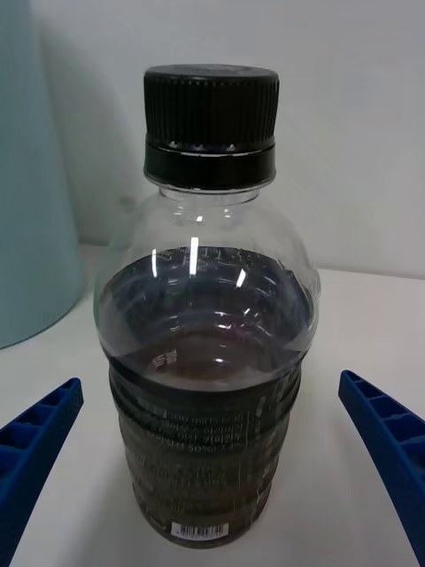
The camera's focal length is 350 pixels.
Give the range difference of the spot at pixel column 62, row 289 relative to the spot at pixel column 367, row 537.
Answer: ~4.3 in.
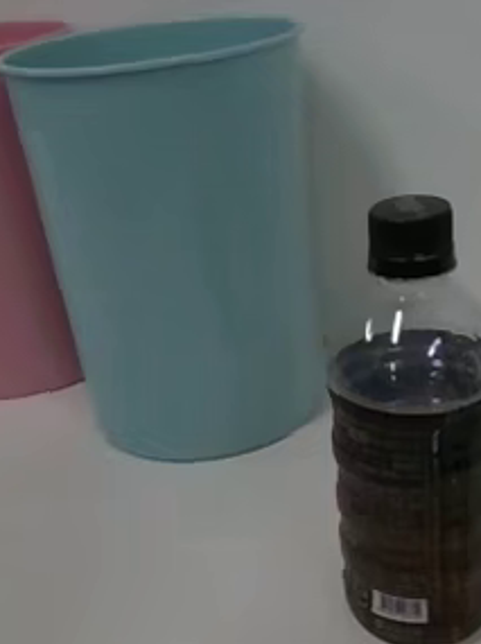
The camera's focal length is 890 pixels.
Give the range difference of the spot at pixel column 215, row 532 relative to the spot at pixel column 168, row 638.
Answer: ~2.6 in.
